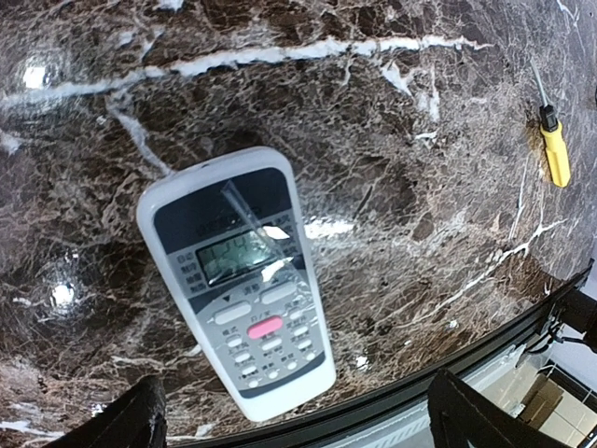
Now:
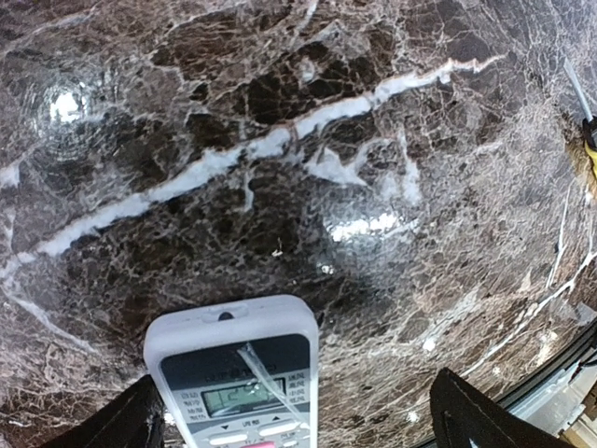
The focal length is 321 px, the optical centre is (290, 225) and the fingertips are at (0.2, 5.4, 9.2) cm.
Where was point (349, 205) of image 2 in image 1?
[400, 105]
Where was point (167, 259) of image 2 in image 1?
[283, 103]
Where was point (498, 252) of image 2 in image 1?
[480, 184]
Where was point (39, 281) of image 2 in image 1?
[157, 97]
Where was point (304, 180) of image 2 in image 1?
[379, 78]
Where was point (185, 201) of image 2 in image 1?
[308, 64]
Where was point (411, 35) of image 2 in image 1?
[444, 14]
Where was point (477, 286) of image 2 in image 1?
[465, 207]
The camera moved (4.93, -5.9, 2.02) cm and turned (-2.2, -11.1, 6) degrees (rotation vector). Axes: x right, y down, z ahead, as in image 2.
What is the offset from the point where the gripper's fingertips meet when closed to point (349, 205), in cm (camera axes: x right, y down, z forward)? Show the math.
Same point in image 1: (400, 105)
Lens distortion: too large to triangulate
Estimated depth ≈ 9.8 cm
Right of the camera = (x - centre x) · depth / focal length = (349 - 290) · 9.8 / 321 = 1.8 cm
Down from the camera = (y - centre y) · depth / focal length = (205 - 225) · 9.8 / 321 = -0.6 cm
Offset = (right, down, depth) - fingertips = (1.8, -0.6, 9.8) - (0.2, 5.4, 9.2) = (1.6, -6.0, 0.6) cm
Between the fingers? no
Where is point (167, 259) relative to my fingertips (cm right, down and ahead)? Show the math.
Same point in image 1: (283, 103)
Lens distortion: small
Corrected for the turn = (283, 103) rotated by (2.2, 11.1, -6) degrees = (332, 85)
Parallax in y = 85 - 259 = -174 px
Pixels from centre = 85 - 225 = -140 px
Depth = (focal length · move down - pixels from centre · move ahead) / parallax = (321 · (-5.9) - (-140) · 2.02) / (-174) = (-1893.9 - (-282.8)) / (-174) = -1611.1 / (-174) = 9.3 cm
Right of the camera ≈ -3.7 cm
Down from the camera ≈ 1.0 cm
Offset = (right, down, depth) - fingertips = (-3.7, 1.0, 9.3) - (0.2, 5.4, 9.2) = (-3.9, -4.4, 0.1) cm
Between the fingers? no
